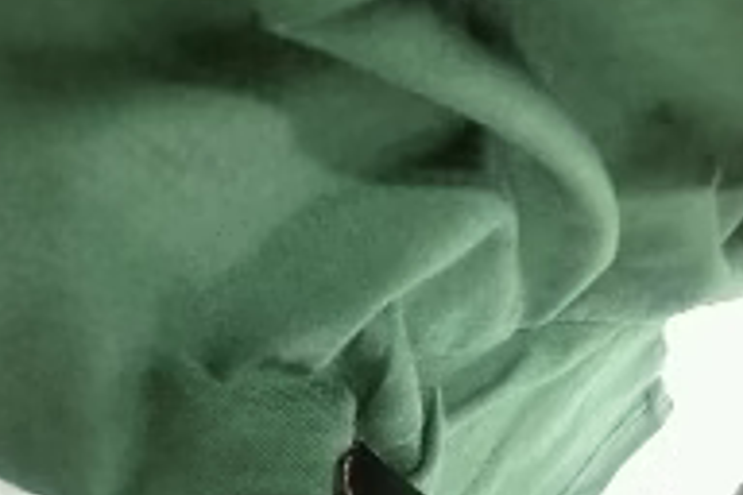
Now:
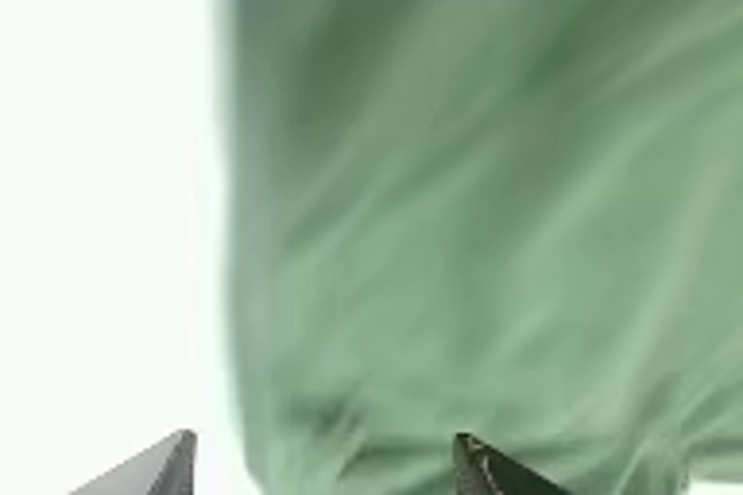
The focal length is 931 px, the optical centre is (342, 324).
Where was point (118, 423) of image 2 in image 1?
out of view
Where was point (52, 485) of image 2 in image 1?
out of view
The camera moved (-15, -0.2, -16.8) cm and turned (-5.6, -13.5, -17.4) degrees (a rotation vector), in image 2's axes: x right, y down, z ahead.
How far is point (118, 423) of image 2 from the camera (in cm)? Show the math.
Same point in image 1: out of view, so can't triangulate
Estimated depth ~ 24.3 cm
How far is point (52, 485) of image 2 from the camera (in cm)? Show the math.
Same point in image 1: out of view, so can't triangulate
Estimated depth ~ 25.1 cm
